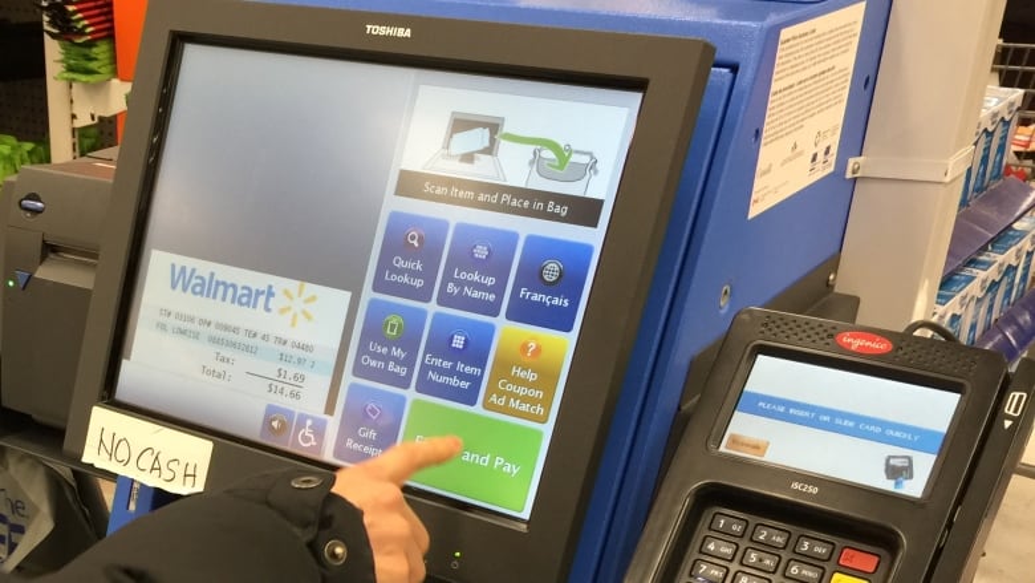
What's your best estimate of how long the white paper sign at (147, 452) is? 8.5 cm.
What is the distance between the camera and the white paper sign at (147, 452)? 107.4 cm.
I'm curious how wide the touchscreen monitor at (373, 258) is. 30.1 cm.
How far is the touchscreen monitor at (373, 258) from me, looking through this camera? 102.9 cm.
